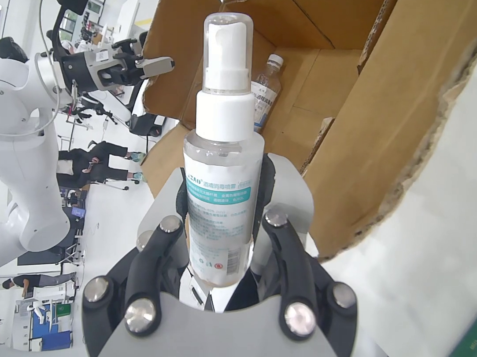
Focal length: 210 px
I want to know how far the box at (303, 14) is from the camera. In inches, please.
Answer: 11.5 inches
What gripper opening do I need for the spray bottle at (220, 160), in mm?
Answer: 38 millimeters
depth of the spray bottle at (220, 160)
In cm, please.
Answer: 9.3 centimeters
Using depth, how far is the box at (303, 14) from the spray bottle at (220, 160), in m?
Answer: 0.318 meters
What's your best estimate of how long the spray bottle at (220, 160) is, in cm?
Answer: 13.9 centimeters
